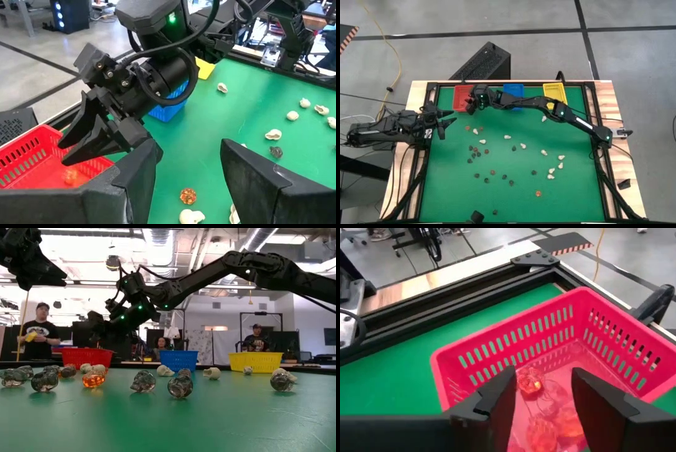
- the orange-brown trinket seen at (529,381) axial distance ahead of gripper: 0.072 metres
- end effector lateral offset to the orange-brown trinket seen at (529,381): 0.008 metres left
